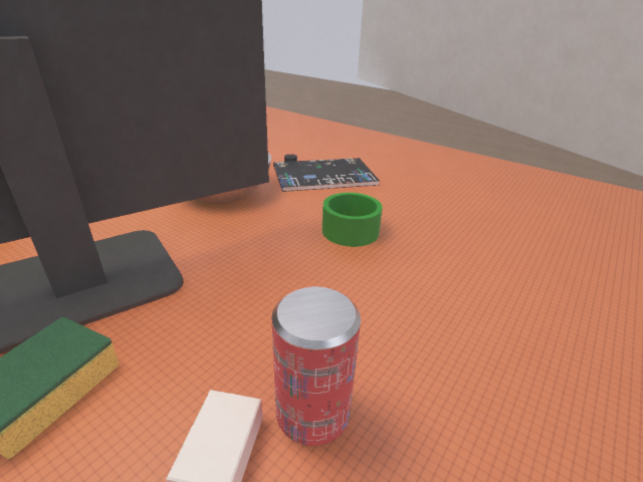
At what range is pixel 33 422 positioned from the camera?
31.8 centimetres

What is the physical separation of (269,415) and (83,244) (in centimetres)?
28.9

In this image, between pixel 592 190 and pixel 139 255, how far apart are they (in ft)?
2.837

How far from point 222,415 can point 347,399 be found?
0.102m

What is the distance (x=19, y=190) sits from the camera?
0.388 m

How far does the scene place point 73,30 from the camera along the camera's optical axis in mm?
377

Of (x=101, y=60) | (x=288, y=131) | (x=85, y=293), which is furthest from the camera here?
(x=288, y=131)

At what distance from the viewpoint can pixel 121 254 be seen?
0.537 metres

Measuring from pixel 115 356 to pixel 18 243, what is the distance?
12.82 inches

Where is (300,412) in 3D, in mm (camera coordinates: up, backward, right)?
(-132, -301, -16)

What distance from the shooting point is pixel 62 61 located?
1.257 feet

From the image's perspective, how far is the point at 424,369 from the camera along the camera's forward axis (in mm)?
399

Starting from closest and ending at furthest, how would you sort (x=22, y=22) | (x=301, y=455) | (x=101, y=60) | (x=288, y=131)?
(x=301, y=455), (x=22, y=22), (x=101, y=60), (x=288, y=131)

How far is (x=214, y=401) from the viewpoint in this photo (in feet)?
1.076

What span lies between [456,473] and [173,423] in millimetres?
240

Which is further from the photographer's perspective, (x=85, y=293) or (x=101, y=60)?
(x=85, y=293)

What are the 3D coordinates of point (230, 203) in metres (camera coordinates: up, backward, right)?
(0.068, -0.703, -0.164)

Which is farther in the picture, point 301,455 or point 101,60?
point 101,60

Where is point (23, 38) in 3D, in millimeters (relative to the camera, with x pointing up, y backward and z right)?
(177, -341, -260)

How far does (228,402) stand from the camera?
1.075ft

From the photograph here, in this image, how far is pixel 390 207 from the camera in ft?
2.330

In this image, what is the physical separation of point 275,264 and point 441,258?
9.52 inches

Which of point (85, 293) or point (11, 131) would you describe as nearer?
point (11, 131)
